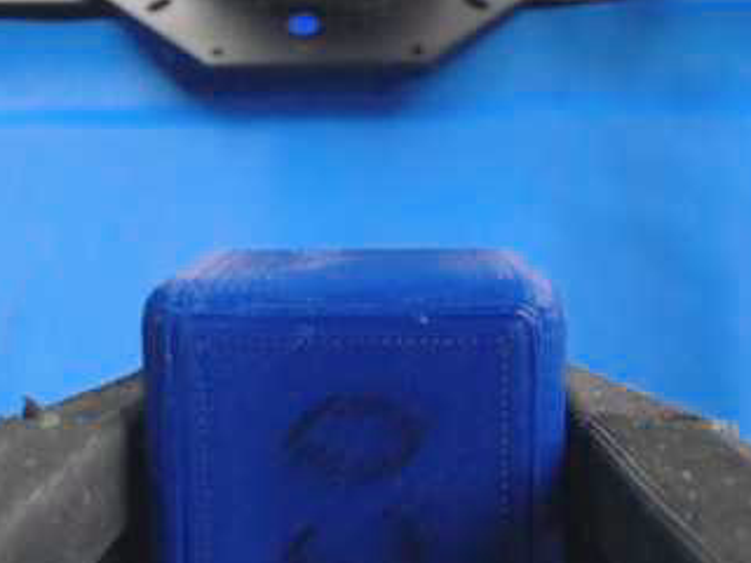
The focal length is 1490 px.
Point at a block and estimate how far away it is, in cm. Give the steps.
Position in the image: (353, 475)
Edge pixels: (146, 477), (560, 474)
Apparent size = sqrt((560 - 146)^2 + (477 - 474)^2) = 414 px
Physical size: about 3.6 cm
Depth = focal length * physical size / apparent size = 1490 * 3.6 / 414 = 13.0 cm
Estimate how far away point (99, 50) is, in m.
0.603
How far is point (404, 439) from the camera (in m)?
0.123
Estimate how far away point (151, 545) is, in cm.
13.2
